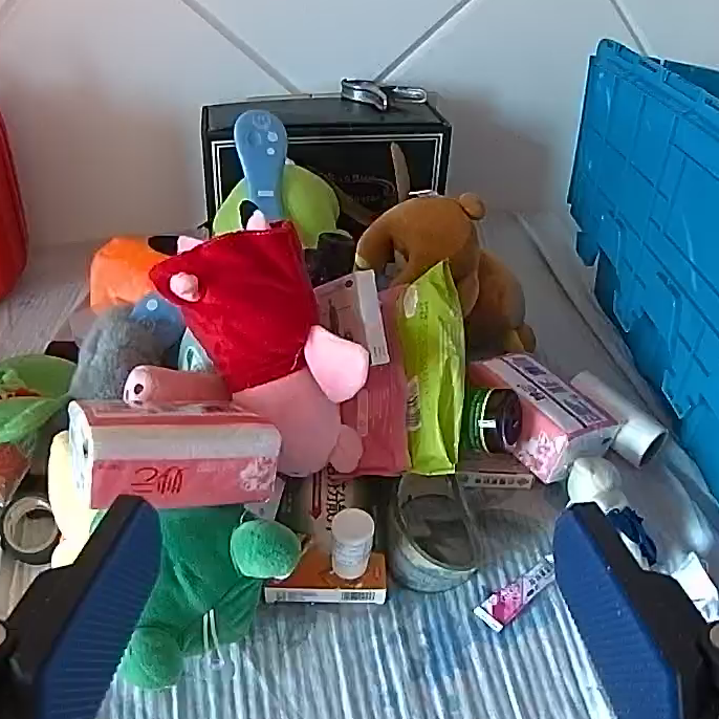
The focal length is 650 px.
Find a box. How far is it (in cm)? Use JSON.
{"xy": [565, 430], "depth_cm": 50.3}
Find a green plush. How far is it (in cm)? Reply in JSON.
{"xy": [216, 552], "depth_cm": 36.3}
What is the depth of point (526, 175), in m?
1.02
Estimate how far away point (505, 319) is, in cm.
64.4
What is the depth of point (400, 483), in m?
0.49
